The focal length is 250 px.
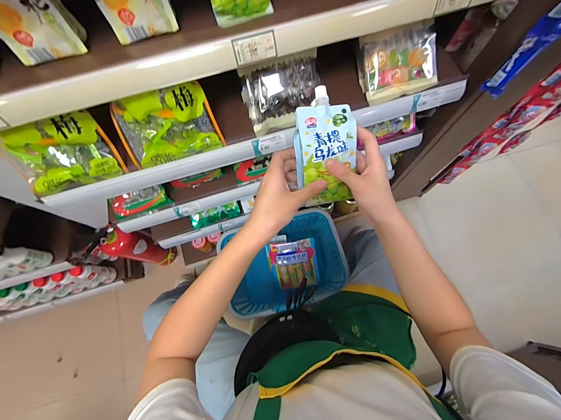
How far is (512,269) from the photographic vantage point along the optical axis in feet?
4.290

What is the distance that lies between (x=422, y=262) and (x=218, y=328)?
0.540 meters

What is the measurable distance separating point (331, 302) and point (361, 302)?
0.255ft

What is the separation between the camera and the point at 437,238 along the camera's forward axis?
161.3 centimetres

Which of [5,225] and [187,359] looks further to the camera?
[5,225]

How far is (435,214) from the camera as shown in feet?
5.128

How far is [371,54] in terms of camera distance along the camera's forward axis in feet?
1.634

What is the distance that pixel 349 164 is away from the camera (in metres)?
0.368

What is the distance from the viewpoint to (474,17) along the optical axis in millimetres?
585

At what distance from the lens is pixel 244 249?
1.096ft

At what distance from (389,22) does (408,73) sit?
126 millimetres

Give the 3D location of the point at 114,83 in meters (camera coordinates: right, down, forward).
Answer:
(-0.244, -0.186, 0.371)

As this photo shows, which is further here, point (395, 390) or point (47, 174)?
point (47, 174)

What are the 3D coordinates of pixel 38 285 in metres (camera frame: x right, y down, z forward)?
(-0.864, 0.270, 0.902)

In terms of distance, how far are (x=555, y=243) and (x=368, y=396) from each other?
58.06 inches

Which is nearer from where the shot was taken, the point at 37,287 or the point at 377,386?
the point at 377,386

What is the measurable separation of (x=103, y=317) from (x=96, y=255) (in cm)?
73.0

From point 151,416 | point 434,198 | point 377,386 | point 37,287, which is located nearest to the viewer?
point 151,416

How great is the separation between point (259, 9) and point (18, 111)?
371 mm

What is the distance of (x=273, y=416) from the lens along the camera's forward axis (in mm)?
277

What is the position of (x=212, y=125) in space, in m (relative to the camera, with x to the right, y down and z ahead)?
(-0.128, -0.158, 0.471)

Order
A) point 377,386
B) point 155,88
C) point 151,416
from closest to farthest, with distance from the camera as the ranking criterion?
point 151,416 → point 377,386 → point 155,88

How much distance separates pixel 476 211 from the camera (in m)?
1.407
